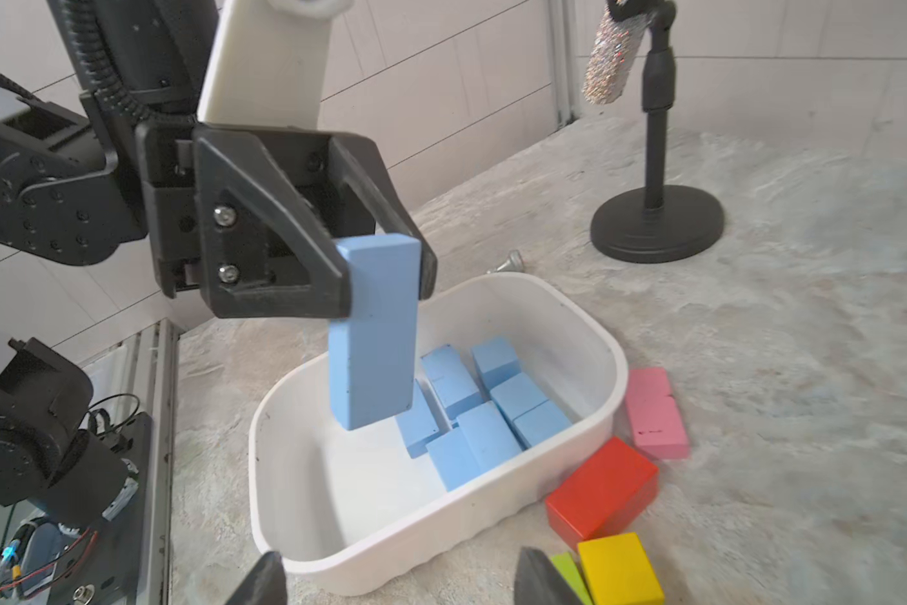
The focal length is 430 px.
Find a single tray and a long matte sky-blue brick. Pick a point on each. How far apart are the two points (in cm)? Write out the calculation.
Single tray: at (468, 515), depth ≈ 25.1 cm
Long matte sky-blue brick: at (372, 340), depth ≈ 15.0 cm
Offset across the image ≈ 11.0 cm
Depth offset = 25.1 - 15.0 = 10.1 cm
Straight-line distance = sqrt(offset across the image^2 + depth offset^2) = sqrt(11.0^2 + 10.1^2) = 14.9 cm
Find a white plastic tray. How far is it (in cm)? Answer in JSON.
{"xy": [615, 374], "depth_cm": 26.0}
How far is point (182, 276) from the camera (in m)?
0.189
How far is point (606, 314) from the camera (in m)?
0.383
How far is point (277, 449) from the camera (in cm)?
33.0
